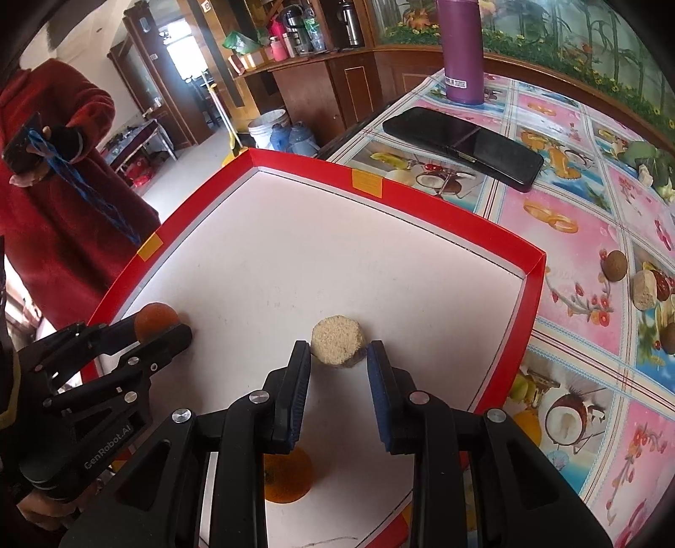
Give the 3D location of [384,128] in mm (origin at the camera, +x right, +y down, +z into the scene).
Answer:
(54, -170, 248)

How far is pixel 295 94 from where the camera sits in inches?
48.69

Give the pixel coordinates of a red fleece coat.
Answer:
[55, 202]

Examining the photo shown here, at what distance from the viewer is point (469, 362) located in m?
0.117

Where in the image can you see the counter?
(569, 236)

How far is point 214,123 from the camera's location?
288.4 centimetres

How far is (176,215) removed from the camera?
196mm

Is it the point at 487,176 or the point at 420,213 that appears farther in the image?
the point at 487,176

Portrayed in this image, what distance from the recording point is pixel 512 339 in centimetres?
10.6

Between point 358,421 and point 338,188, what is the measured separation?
0.160 meters

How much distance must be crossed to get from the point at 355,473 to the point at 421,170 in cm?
23.5

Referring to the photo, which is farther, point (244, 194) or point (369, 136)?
point (369, 136)

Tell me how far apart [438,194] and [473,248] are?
6.8 cm

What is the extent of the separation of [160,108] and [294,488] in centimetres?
419.8

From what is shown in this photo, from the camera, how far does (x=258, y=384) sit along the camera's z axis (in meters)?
0.131

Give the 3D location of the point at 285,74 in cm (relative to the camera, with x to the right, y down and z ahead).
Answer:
(-28.6, -119.3, 112.4)

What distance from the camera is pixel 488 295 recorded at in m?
0.133

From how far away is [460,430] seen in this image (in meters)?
0.065

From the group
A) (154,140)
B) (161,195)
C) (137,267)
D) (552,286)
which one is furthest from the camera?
(154,140)
